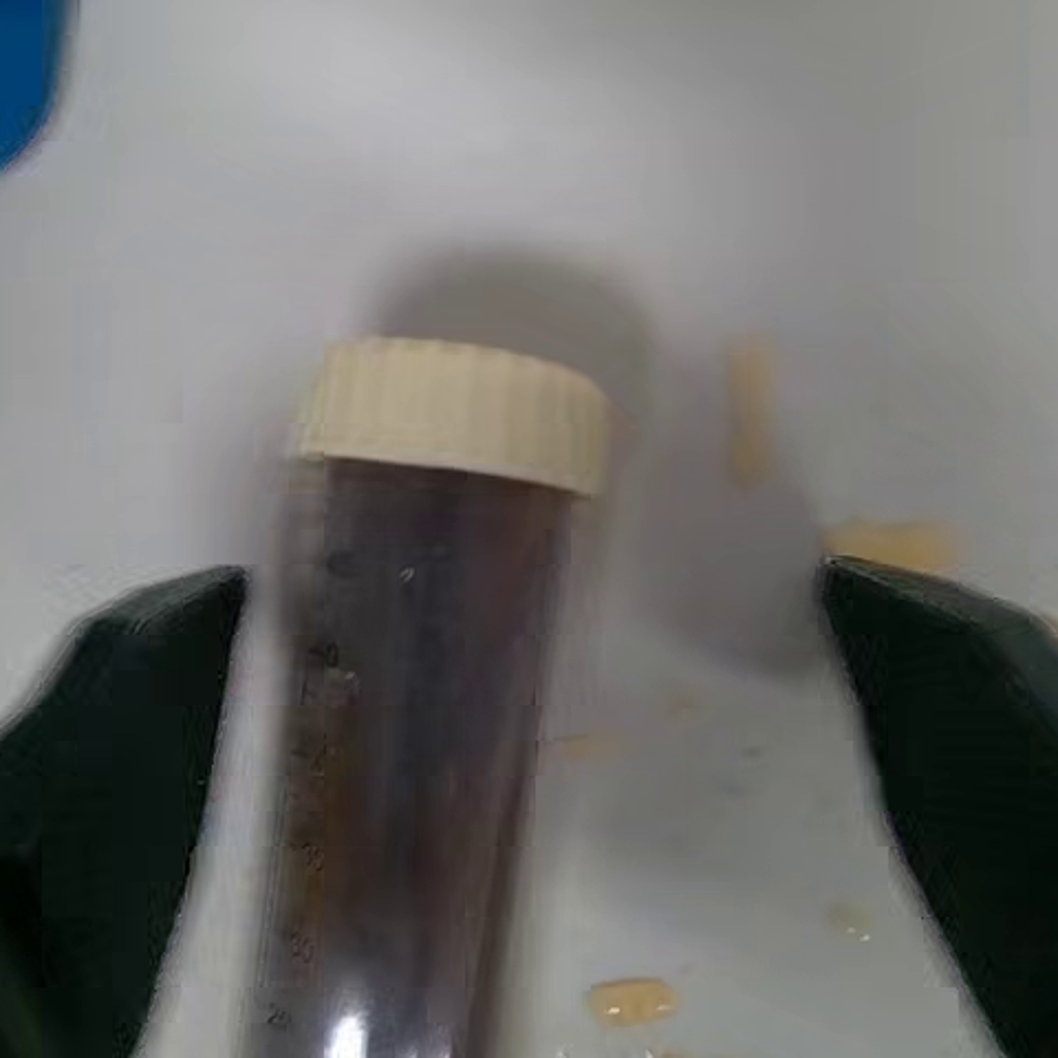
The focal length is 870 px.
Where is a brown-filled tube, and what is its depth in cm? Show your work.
Position in the image: (397, 772)
Endpoints: (286, 692), (540, 722)
Size in pixels = √((540 - 286)² + (722 - 692)²) = 256 px
Physical size ≈ 2.7 cm
Depth = focal length × physical size / size in pixels = 870 × 2.7 / 256 = 9.2 cm
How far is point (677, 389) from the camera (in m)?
0.10
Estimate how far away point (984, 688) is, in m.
0.07
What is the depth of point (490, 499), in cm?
8.7
